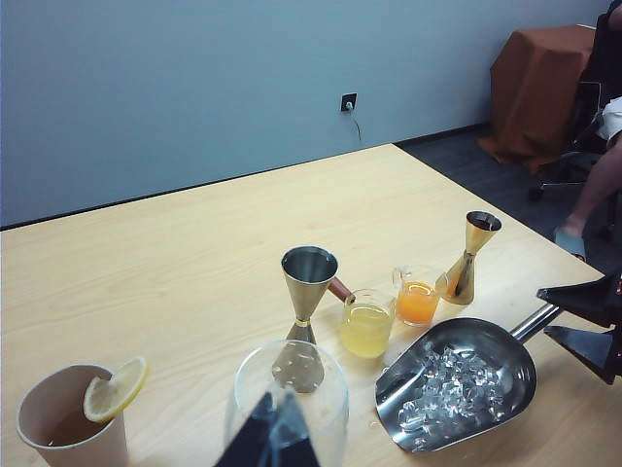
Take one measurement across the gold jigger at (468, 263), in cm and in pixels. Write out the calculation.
Actual size ≈ 13.1 cm
Edges: (455, 303), (486, 213)
Size in pixels = √((486 − 455)² + (303 − 213)²) = 95 px
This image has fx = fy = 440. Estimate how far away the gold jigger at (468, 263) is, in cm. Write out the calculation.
Depth = focal length × actual size ÷ size in pixels = 440 × 13.1 ÷ 95 = 60.7 cm
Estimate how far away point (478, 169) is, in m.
2.80
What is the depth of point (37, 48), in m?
1.42
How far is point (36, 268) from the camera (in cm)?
58.5
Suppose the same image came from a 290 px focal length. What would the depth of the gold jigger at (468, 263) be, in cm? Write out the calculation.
Depth = focal length × actual size ÷ size in pixels = 290 × 13.1 ÷ 95 = 40.0 cm
